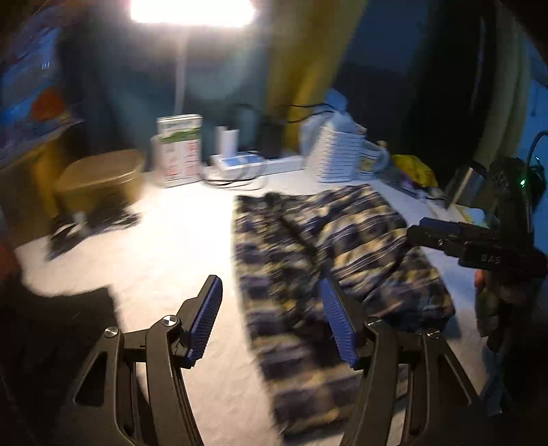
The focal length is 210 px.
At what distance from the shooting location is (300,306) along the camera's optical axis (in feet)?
0.647

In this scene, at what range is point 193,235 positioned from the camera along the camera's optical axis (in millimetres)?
257

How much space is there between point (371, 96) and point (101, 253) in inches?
28.10

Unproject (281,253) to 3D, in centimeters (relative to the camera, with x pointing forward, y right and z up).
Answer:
(24.2, 1.0, -2.9)

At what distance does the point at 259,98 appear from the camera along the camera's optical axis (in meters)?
0.337

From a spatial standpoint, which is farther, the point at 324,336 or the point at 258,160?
the point at 258,160

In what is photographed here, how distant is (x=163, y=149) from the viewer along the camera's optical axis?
0.290 metres

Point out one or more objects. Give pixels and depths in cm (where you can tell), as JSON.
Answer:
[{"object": "carton", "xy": [180, 148], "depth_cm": 30.3}, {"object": "dark mat", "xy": [55, 326]}, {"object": "tan box", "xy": [99, 178], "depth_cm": 22.2}, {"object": "white power strip", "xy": [253, 161], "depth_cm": 38.6}, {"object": "white table", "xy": [171, 261], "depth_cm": 22.0}]

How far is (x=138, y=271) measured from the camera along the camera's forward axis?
198mm

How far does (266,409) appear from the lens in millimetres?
126

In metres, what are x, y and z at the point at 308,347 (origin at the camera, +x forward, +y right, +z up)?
(0.167, 0.032, -0.108)

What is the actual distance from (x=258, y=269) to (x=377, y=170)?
17.77 inches

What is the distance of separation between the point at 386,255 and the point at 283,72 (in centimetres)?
36.3

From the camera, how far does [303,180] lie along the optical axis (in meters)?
0.415

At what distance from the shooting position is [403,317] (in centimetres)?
17.8

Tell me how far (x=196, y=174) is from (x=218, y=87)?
0.160 metres

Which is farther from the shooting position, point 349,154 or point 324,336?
point 349,154
